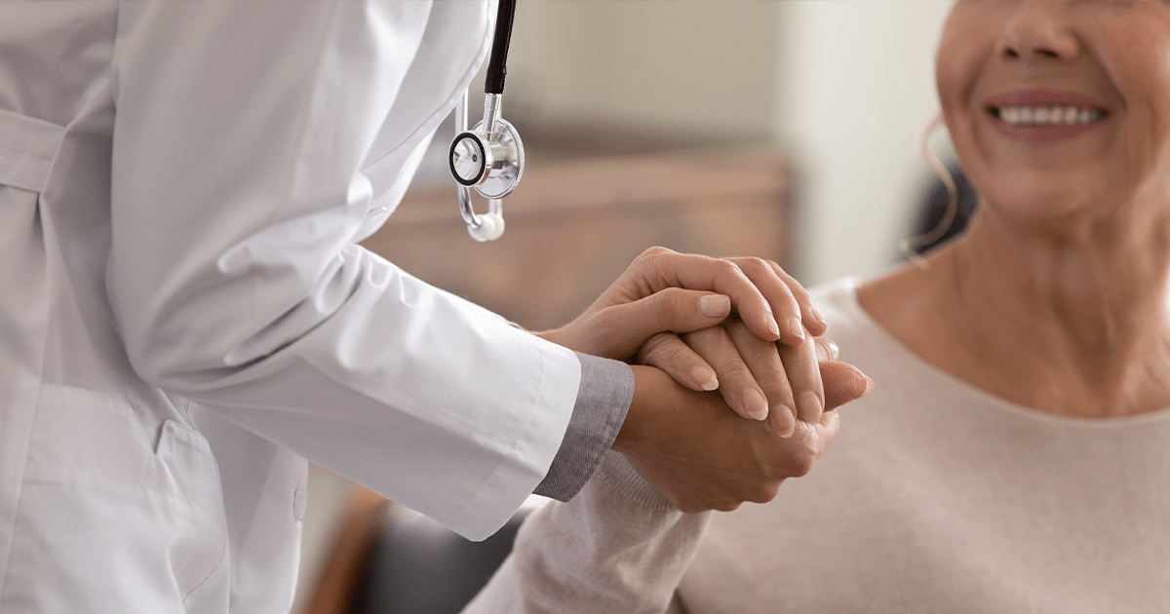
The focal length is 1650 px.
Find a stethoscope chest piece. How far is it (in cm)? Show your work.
Position in the image: (487, 159)
Endpoints: (450, 166), (523, 153)
Span in pixels = √((523 − 450)² + (166 − 153)²) = 74 px
Real span ≈ 4.1 cm
Distance from the camera = focal length × real span ÷ span in pixels = 1650 × 4.1 ÷ 74 = 91.4 cm
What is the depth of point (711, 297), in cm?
91.3
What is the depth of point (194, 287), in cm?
77.8
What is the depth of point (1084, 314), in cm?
123.1
